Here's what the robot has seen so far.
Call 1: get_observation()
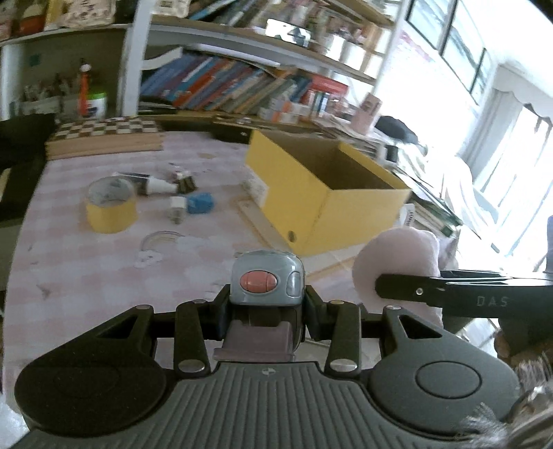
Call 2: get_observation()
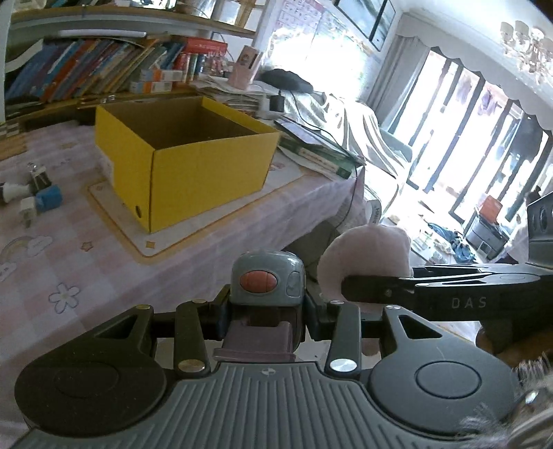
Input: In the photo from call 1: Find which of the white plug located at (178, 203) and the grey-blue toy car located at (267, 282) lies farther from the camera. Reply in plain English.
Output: Probably the white plug.
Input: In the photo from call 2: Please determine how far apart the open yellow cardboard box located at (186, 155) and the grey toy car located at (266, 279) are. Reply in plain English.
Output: Estimated: 0.219 m.
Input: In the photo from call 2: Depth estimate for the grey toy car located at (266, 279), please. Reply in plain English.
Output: Close to 0.113 m.
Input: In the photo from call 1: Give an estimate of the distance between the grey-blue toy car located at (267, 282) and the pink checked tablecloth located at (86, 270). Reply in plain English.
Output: approx 0.260 m
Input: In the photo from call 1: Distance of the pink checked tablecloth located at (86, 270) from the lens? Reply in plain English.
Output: Its depth is about 0.254 m.
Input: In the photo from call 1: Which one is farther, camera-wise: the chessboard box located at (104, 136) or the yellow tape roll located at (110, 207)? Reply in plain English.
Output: The chessboard box is the farther one.
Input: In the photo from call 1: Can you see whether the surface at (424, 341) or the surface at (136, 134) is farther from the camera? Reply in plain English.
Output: The surface at (136, 134), by depth.
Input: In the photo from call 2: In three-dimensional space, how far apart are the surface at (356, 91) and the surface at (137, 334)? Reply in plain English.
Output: Straight line: 3.398 m.
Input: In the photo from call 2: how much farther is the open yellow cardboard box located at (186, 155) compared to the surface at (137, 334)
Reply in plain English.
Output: The gap is 0.210 m.
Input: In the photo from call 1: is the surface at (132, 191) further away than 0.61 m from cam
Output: no
